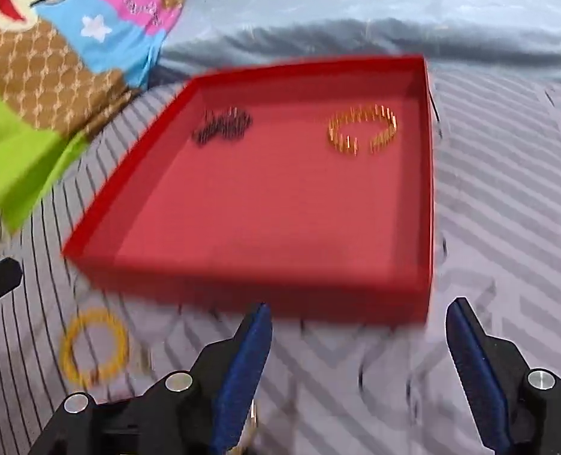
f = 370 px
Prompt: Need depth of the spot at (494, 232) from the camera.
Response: 208 mm

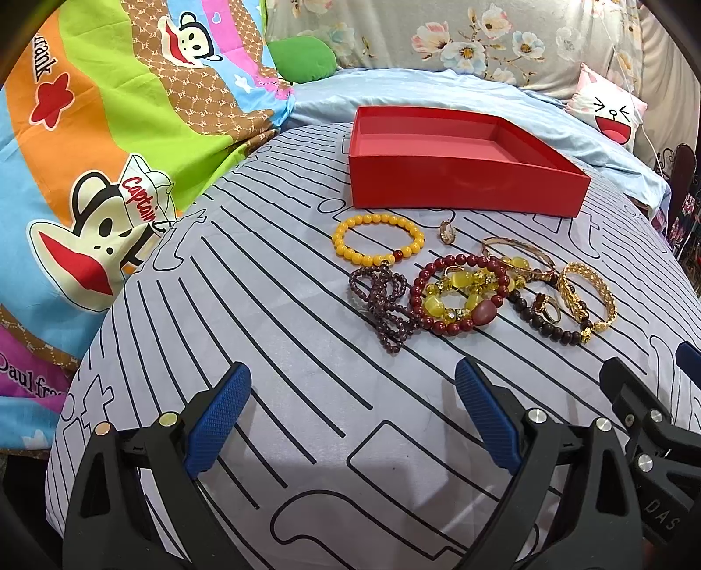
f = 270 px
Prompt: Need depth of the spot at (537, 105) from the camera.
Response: 675 mm

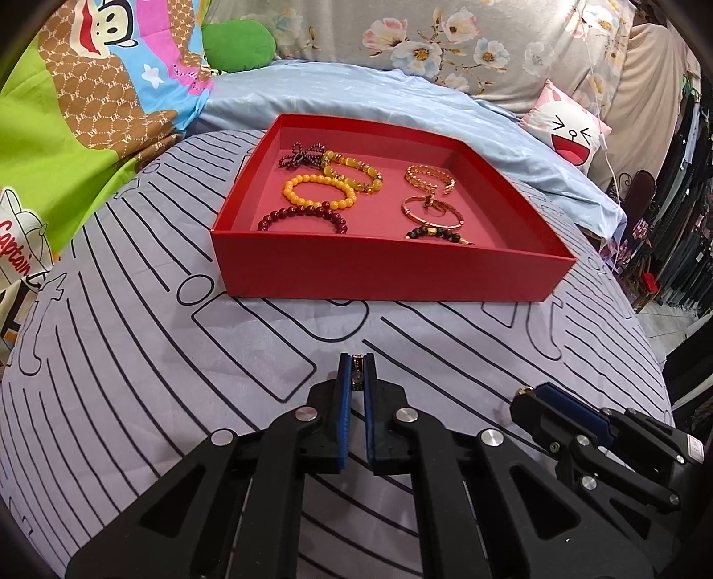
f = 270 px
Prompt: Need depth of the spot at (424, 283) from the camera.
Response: 158 mm

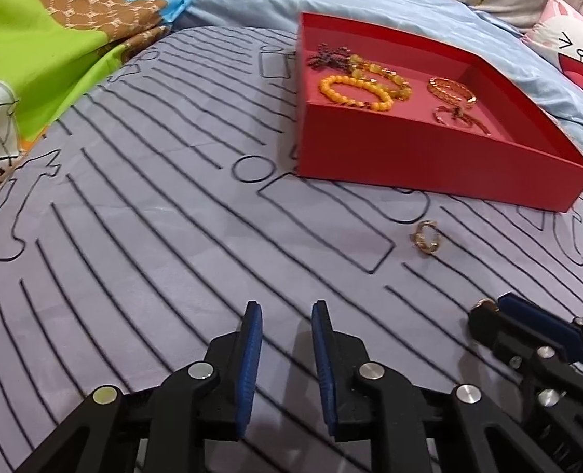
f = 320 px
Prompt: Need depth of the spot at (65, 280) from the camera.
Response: 124 mm

